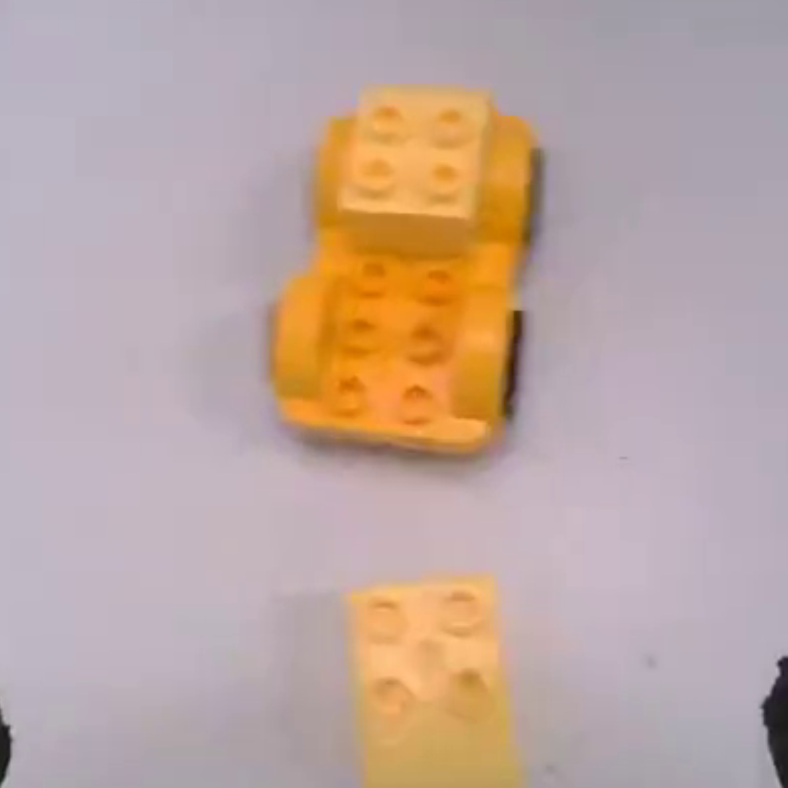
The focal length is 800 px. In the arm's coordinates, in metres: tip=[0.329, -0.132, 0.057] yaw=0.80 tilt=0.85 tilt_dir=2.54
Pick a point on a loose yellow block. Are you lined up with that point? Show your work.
Loose yellow block: at (439, 754)
Spot straight below the gripper: (453, 714)
Error right in the image ≈ -0.003 m
Error up in the image ≈ -0.008 m
Image right, in the arm's axes = (cos(yaw), sin(yaw)) = (cos(0.80), sin(0.80)) = (0.697, 0.717)
Image up, in the arm's axes = (-sin(yaw), cos(yaw)) = (-0.717, 0.697)
Move = error right * image right + error up * image up = -0.003 * (0.697, 0.717) + (-0.008) * (-0.717, 0.697) = (0.004, -0.008) m
Target = tip + move = (0.329, -0.132) + (0.004, -0.008) = (0.333, -0.140) m
Length of the move = sqrt(0.004^2 + (-0.008)^2) = 0.009 m
Lined up (within 0.02 m)? 0.009 < 0.02, so yes
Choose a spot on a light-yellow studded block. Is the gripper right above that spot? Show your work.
Light-yellow studded block: at (413, 218)
Spot straight below the gripper: (453, 714)
Error right in the image ≈ -0.004 m
Error up in the image ≈ 0.108 m
Image right, in the arm's axes = (cos(yaw), sin(yaw)) = (cos(0.80), sin(0.80)) = (0.697, 0.717)
Image up, in the arm's axes = (-sin(yaw), cos(yaw)) = (-0.717, 0.697)
Move = error right * image right + error up * image up = -0.004 * (0.697, 0.717) + 0.108 * (-0.717, 0.697) = (-0.080, 0.072) m
Target = tip + move = (0.329, -0.132) + (-0.080, 0.072) = (0.249, -0.060) m
Length of the move = sqrt((-0.080)^2 + 0.072^2) = 0.108 m
Lined up (within 0.02 m)? 0.108 >= 0.02, so no
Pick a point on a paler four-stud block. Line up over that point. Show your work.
Paler four-stud block: at (415, 175)
Spot straight below the gripper: (453, 714)
Error right in the image ≈ -0.003 m
Error up in the image ≈ 0.117 m
Image right, in the arm's axes = (cos(yaw), sin(yaw)) = (cos(0.80), sin(0.80)) = (0.697, 0.717)
Image up, in the arm's axes = (-sin(yaw), cos(yaw)) = (-0.717, 0.697)
Move = error right * image right + error up * image up = -0.003 * (0.697, 0.717) + 0.117 * (-0.717, 0.697) = (-0.086, 0.079) m
Target = tip + move = (0.329, -0.132) + (-0.086, 0.079) = (0.243, -0.053) m
Length of the move = sqrt((-0.086)^2 + 0.079^2) = 0.117 m
Lined up to begin with (within 0.02 m)? 0.117 >= 0.02, so no
